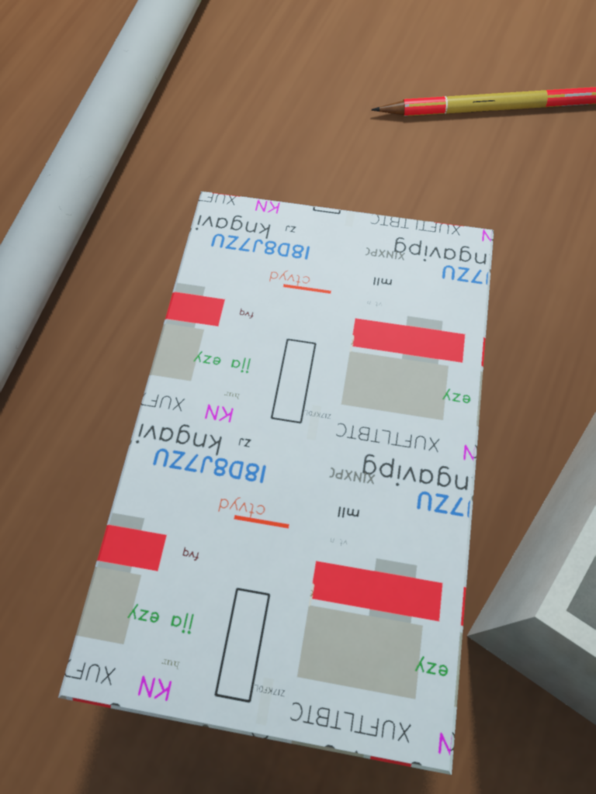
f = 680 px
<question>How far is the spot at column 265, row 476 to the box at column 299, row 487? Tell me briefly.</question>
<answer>Somewhere around 1.0cm.</answer>
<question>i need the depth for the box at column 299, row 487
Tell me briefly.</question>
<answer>It's 18.6cm away.</answer>
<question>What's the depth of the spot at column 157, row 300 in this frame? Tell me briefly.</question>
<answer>28.3cm or so.</answer>
